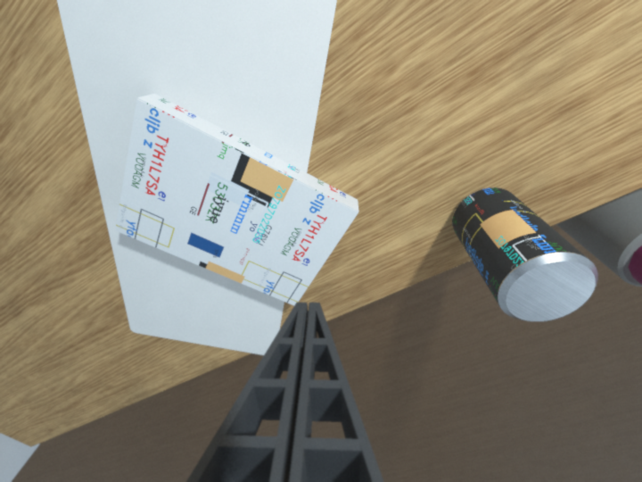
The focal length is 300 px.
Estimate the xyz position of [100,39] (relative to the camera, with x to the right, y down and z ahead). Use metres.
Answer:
(-0.187, -0.170, 0.257)

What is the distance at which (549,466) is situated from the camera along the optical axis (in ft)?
6.29

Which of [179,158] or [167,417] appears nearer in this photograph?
[179,158]

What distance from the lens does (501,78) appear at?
0.835ft

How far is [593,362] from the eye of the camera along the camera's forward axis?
1.38 m

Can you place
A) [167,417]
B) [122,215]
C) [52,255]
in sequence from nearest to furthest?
[122,215] < [52,255] < [167,417]

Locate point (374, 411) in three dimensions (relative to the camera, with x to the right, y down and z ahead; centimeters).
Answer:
(29.7, 95.2, 169.8)

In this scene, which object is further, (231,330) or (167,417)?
(167,417)

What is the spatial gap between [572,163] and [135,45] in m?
0.41

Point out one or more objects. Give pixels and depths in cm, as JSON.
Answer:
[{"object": "book", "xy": [226, 203], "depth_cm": 30.1}, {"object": "can", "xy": [522, 257], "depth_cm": 21.5}]

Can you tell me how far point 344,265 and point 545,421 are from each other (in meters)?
2.00

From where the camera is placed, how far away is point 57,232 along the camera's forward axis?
368 millimetres

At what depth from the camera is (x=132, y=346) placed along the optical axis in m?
0.48

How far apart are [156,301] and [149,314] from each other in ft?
0.11

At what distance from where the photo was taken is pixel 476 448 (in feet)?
6.08

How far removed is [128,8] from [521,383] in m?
1.90

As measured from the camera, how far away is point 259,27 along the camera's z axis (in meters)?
0.24

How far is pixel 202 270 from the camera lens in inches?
15.18
